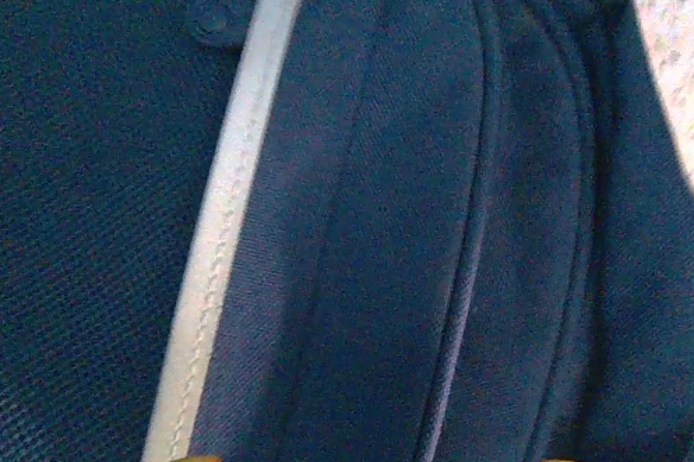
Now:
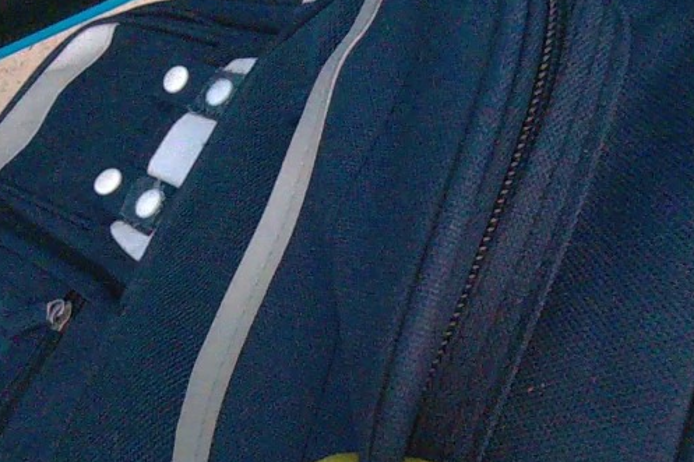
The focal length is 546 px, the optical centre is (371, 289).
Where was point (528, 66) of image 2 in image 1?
moved
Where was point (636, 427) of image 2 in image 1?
moved
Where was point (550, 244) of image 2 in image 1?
moved
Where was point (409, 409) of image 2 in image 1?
moved
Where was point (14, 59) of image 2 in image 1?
out of view
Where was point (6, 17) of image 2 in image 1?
out of view
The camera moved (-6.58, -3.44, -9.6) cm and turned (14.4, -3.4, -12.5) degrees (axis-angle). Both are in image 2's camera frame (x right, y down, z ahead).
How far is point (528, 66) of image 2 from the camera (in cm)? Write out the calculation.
Match in image 1: it moved, so can't triangulate
Depth ≈ 8.7 cm
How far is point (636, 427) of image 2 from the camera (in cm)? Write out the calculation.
Match in image 1: it moved, so can't triangulate
Depth ≈ 8.2 cm
